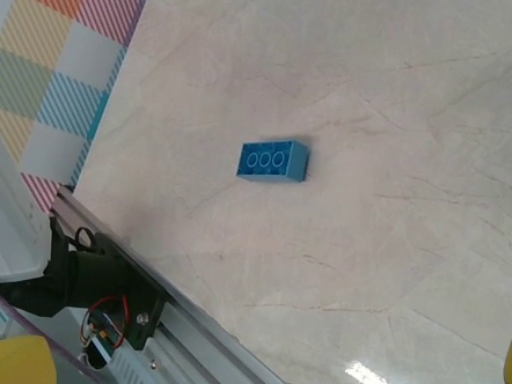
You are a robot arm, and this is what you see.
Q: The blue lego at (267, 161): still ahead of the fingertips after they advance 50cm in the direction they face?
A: no
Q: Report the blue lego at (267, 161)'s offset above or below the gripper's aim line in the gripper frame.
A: down 8.2cm
